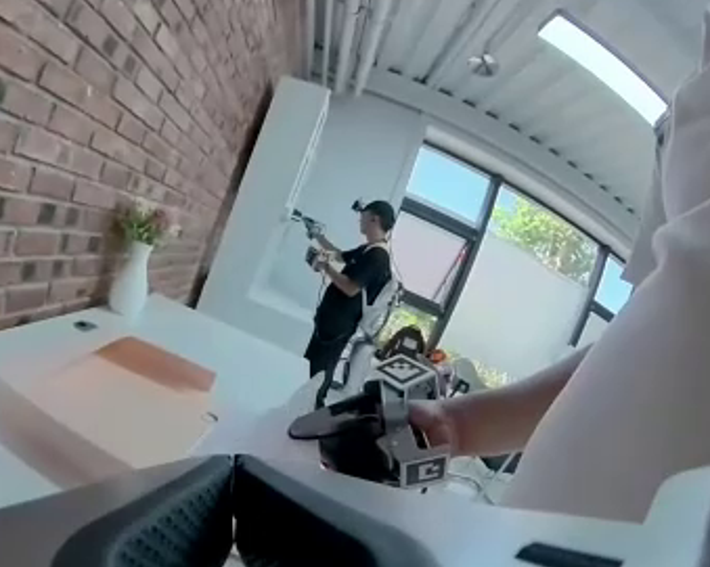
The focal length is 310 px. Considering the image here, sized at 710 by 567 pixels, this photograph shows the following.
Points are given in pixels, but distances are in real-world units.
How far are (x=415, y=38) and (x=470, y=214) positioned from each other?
1.854 m

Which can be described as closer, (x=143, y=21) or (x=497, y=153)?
(x=143, y=21)

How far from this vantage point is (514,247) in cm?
377.8

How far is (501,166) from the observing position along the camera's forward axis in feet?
11.186

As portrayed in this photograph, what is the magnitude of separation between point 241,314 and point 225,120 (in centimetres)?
98.6

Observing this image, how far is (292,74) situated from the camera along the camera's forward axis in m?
2.054

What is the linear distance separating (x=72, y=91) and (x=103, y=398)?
22.07 inches

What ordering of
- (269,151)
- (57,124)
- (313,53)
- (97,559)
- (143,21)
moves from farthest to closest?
(313,53), (269,151), (143,21), (57,124), (97,559)

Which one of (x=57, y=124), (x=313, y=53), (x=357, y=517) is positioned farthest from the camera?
(x=313, y=53)

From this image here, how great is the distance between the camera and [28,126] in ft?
0.983

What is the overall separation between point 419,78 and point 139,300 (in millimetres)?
3302

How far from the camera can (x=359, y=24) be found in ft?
6.339

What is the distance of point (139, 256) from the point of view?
697 mm

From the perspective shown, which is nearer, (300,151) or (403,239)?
(300,151)

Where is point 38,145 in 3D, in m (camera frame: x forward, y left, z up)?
(0.335, 0.502, 0.258)

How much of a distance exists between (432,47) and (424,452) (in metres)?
3.069

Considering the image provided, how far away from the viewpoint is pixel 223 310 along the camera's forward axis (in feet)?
5.259

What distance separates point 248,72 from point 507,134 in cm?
291.7

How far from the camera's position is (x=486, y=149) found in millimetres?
3283

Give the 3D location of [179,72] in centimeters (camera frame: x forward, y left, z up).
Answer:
(70.4, 43.7, 61.1)

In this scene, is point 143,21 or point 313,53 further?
point 313,53

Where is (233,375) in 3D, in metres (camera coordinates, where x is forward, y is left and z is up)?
(0.726, 0.292, -0.233)

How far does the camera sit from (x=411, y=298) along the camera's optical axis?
3.586 m
